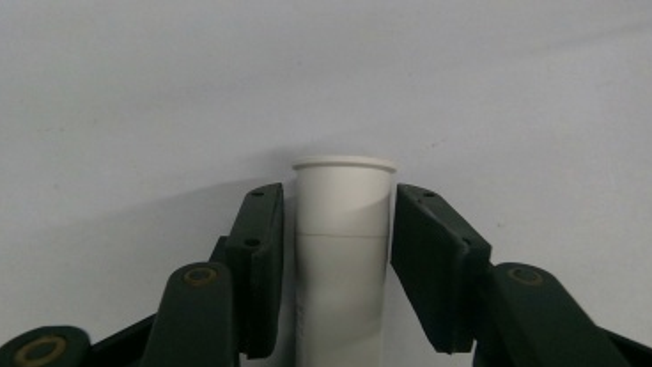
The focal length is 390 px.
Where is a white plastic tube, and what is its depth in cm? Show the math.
Location: (341, 266)
Edges: (298, 290), (383, 290)
Span in the image = 383 - 298 = 85 px
Physical span ≈ 2.0 cm
Distance from the camera = focal length · physical span / span in the image = 390 · 2.0 / 85 = 9.2 cm
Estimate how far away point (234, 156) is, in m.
0.110
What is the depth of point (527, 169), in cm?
12.1
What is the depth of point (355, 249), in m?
0.087
